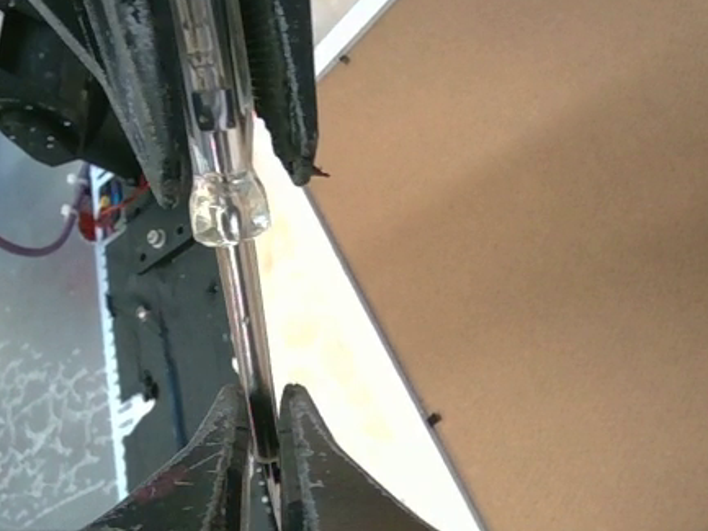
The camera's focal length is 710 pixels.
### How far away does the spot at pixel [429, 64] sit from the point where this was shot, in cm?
38.6cm

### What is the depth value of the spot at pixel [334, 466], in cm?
9.8cm

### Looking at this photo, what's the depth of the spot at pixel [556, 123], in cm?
33.4cm

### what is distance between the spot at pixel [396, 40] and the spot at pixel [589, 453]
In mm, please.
242mm

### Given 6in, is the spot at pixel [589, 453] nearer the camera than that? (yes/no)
no

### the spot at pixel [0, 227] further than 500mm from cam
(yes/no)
yes

